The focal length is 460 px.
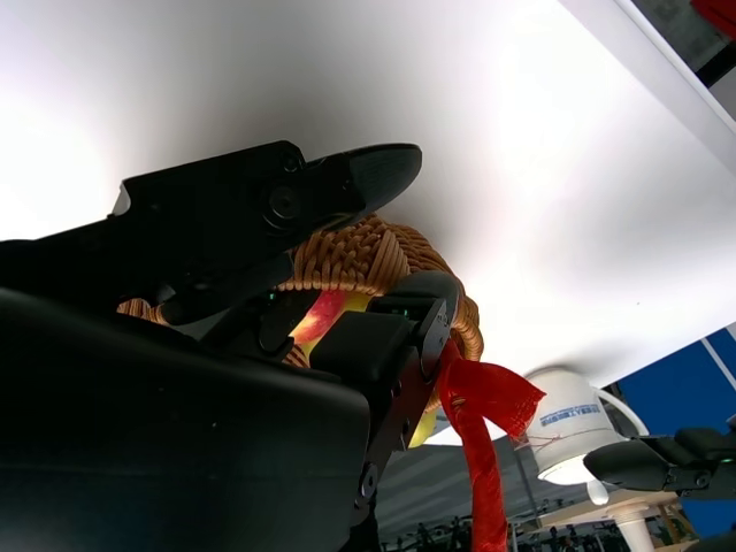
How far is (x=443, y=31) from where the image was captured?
0.181 metres

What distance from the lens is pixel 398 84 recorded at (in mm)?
196

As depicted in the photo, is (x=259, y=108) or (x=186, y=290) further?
(x=259, y=108)

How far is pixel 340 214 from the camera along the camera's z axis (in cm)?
9.6

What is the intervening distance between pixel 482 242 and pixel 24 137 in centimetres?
24.4

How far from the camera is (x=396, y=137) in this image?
0.218 metres

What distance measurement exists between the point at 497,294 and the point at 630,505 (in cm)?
103.0

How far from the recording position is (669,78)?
216mm

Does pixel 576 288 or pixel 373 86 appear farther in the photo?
pixel 576 288

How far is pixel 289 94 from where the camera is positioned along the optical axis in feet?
0.629

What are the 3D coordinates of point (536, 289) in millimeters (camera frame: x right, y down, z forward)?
(127, 8, 349)

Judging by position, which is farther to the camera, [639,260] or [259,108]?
[639,260]

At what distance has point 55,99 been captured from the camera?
17.8cm

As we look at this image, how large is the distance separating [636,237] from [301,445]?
1.039 ft

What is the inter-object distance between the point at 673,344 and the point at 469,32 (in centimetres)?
45.1

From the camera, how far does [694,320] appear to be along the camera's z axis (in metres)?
0.440

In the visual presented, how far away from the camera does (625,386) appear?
106.4 centimetres

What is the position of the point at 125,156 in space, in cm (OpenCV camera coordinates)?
(-11.1, -5.5, 20.4)

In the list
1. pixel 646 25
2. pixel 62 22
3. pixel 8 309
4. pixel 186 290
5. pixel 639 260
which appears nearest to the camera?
pixel 8 309

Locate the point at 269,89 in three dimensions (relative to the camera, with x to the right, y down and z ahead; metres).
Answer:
(-0.042, -0.079, 0.188)

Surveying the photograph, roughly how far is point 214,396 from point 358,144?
6.95 inches

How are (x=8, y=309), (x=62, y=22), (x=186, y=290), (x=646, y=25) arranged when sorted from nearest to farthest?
(x=8, y=309) → (x=186, y=290) → (x=62, y=22) → (x=646, y=25)

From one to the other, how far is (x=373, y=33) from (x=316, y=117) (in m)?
0.043
